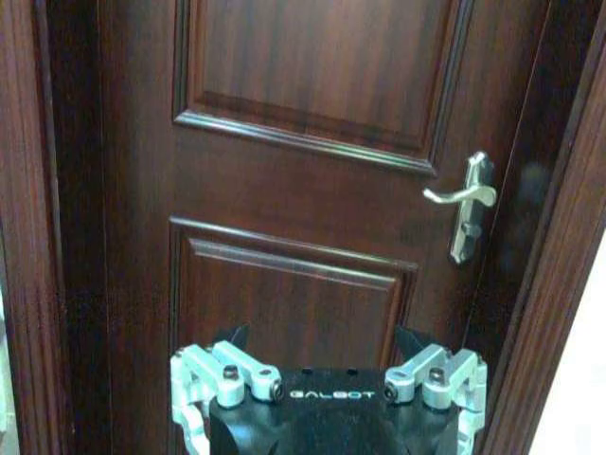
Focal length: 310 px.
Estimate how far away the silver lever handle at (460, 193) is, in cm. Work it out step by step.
True size ~ 11.8 cm
Endpoints: (423, 191), (496, 196)
Size in the image = sqrt((496 - 423)**2 + (196 - 191)**2) = 73 px
Depth = focal length * true size / size in the image = 310 * 11.8 / 73 = 50.1 cm
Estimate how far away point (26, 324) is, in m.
0.451
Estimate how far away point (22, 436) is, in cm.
49.6
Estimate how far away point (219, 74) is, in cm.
48.9
